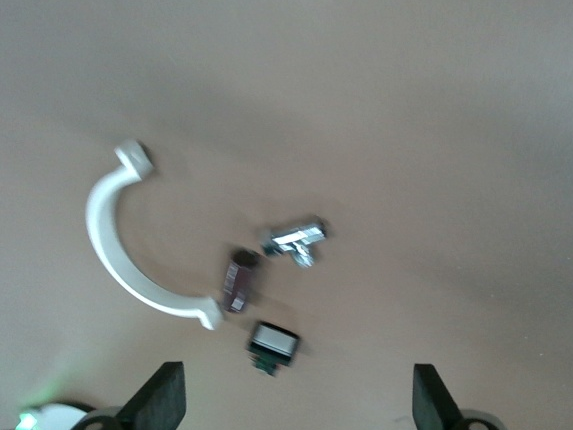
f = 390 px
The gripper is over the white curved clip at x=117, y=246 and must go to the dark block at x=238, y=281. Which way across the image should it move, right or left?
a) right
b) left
a
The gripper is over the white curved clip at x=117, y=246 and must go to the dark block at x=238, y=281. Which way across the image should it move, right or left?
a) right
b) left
a
